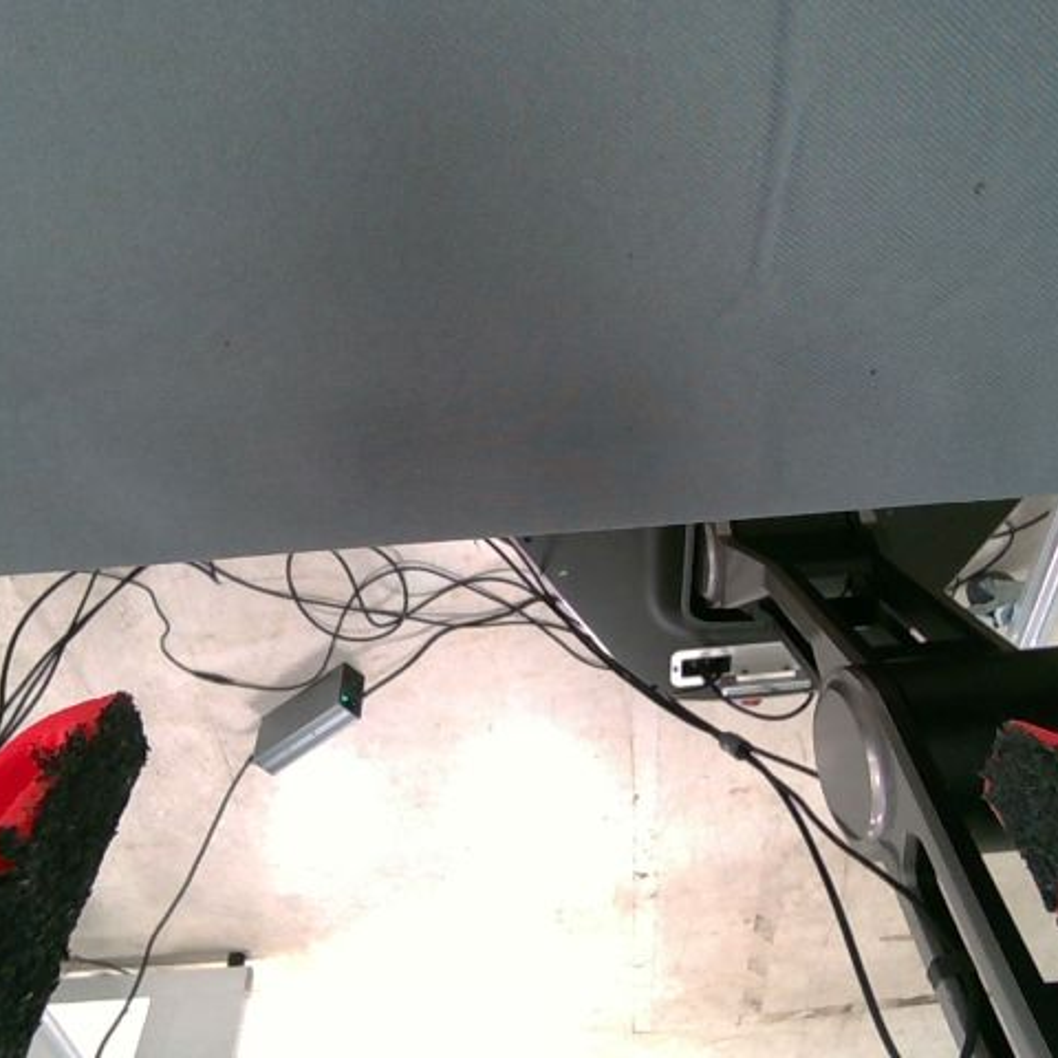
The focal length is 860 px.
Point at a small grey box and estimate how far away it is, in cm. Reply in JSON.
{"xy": [320, 710], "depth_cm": 139.0}
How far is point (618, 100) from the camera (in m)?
0.177
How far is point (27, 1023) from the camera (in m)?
0.072
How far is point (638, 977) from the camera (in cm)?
199.1
